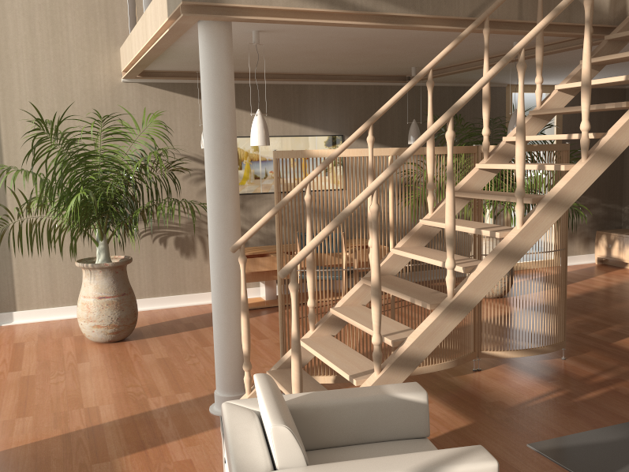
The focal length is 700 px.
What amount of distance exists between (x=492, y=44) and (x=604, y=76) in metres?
2.93

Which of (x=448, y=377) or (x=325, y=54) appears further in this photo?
(x=325, y=54)

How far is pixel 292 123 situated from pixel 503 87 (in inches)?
113

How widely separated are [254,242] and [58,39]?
9.35 feet

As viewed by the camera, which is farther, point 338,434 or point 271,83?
point 271,83

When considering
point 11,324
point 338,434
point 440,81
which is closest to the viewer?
point 338,434

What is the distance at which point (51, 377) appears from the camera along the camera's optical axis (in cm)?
529

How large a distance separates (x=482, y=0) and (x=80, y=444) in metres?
3.73

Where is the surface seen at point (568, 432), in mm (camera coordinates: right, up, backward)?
(1459, -1126, -3955)

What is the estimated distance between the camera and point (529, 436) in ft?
12.9

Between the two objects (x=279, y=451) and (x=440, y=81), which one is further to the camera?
(x=440, y=81)

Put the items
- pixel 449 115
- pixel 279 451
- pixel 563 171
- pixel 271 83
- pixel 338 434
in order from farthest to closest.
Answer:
pixel 271 83, pixel 563 171, pixel 449 115, pixel 338 434, pixel 279 451

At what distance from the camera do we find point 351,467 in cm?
234

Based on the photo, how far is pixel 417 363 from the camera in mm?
3479

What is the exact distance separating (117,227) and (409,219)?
3683 mm

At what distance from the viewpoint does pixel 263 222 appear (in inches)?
162

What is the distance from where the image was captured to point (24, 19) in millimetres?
6827

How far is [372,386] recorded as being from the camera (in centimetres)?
314

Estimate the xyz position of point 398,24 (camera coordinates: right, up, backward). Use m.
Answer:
(0.54, 1.35, -4.47)

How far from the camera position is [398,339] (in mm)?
3534

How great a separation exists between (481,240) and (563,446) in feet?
6.94

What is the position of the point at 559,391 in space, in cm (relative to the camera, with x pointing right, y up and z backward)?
(164, -104, -462)

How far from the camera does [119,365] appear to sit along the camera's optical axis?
5.56 metres
